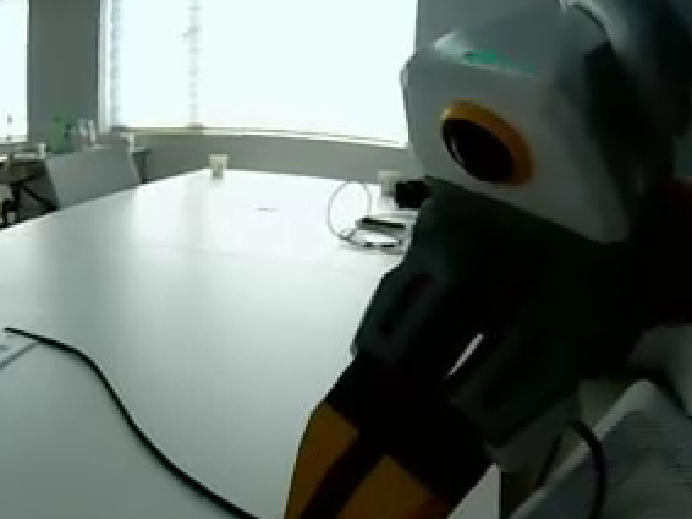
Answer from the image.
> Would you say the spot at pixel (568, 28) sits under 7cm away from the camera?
No
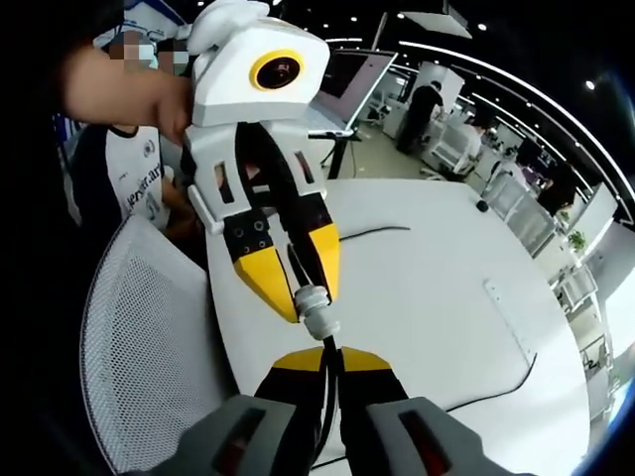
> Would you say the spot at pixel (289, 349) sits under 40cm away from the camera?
Yes
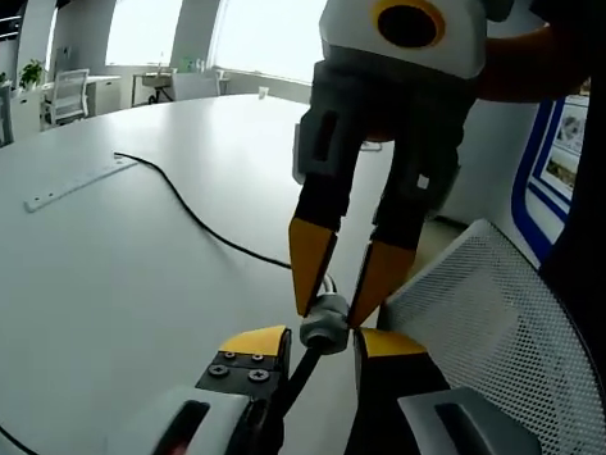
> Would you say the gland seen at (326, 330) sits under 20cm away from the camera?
Yes
